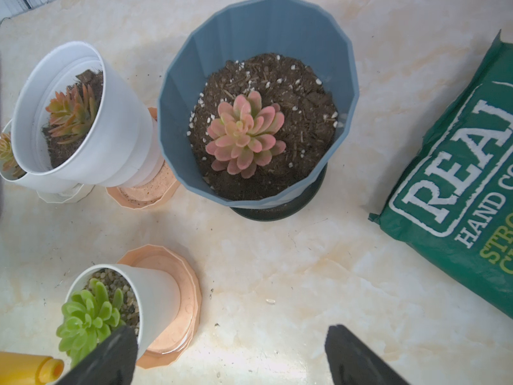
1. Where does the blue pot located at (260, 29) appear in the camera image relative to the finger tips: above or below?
In the camera image, the blue pot located at (260, 29) is above the finger tips.
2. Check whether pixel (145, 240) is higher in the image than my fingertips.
Yes.
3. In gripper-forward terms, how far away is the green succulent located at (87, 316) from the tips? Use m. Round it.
0.05 meters or so.
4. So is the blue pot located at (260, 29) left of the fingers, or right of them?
Right.
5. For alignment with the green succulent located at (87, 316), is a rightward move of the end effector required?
no
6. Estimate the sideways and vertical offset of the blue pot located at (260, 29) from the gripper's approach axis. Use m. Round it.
Move 0.02 meters right and 0.13 meters up.
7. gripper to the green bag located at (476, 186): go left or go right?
The answer is right.
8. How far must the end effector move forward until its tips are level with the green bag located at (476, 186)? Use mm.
That'd be 106 millimeters.
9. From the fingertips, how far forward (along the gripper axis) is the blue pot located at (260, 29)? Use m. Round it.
I'd say 0.14 meters.
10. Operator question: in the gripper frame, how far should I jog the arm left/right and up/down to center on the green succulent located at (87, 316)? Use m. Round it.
You'd move 0.12 meters left and 0.06 meters down.
